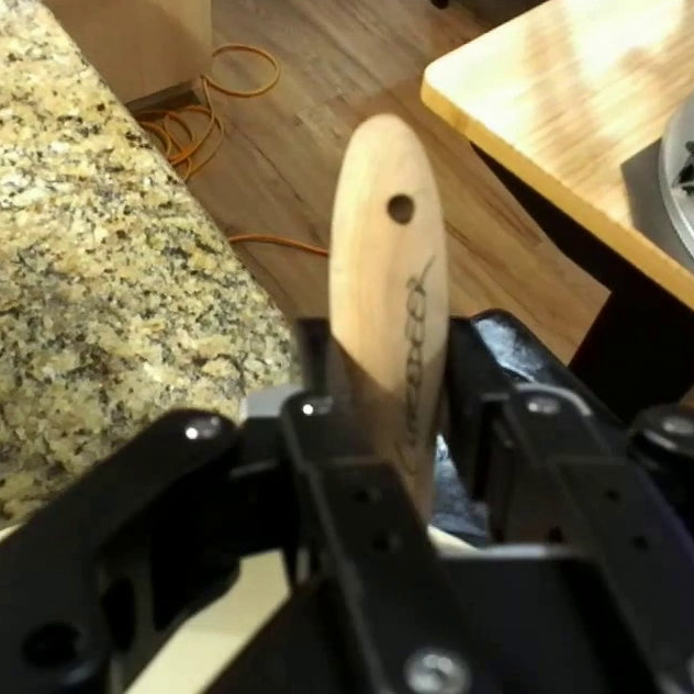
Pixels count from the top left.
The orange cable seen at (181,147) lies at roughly 173.8 centimetres from the camera.
